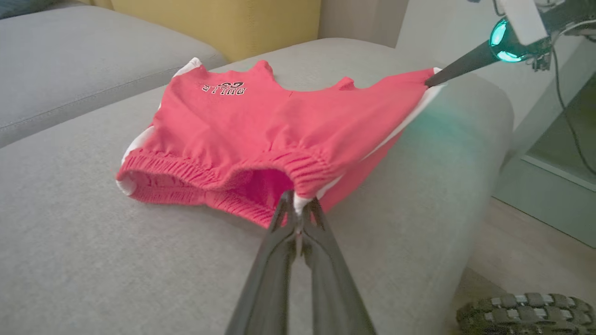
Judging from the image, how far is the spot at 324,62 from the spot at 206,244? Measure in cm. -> The distance is about 40.9 centimeters.
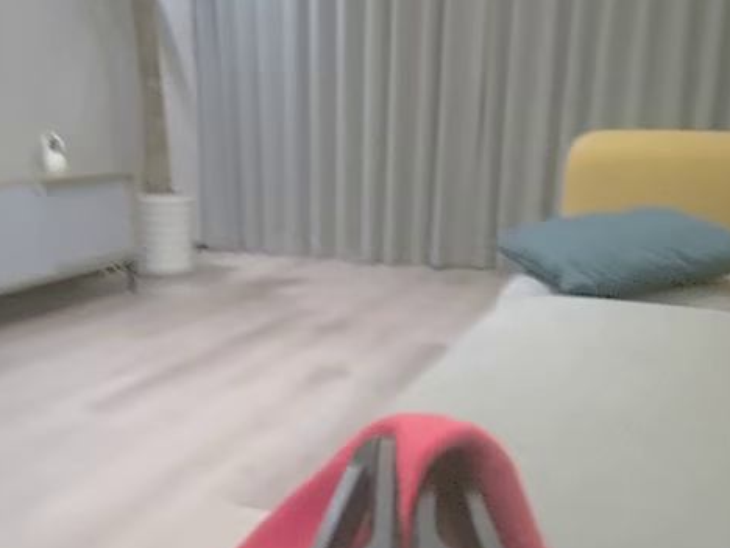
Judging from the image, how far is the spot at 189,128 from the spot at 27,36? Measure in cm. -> The distance is about 109.4 centimeters.
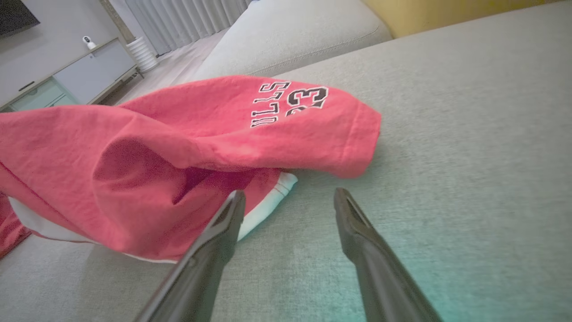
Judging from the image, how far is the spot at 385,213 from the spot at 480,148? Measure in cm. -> The distance is about 8.0 centimeters.
